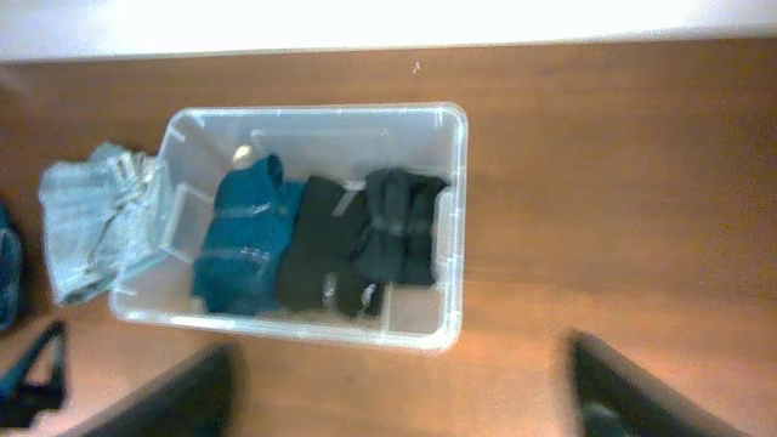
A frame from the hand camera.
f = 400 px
How far left/right must the TCP travel to sit in line with the black garment at [392, 254]?
Answer: Right by 0.7 cm.
How far ahead along the tool axis is the black garment at [392, 254] from the TCP?
Answer: Approx. 36.0 cm.
